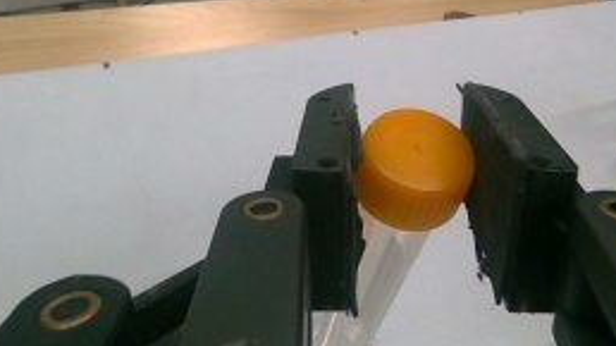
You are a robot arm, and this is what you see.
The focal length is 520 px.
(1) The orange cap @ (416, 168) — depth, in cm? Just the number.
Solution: 9.7
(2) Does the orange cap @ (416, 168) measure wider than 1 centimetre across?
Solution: yes
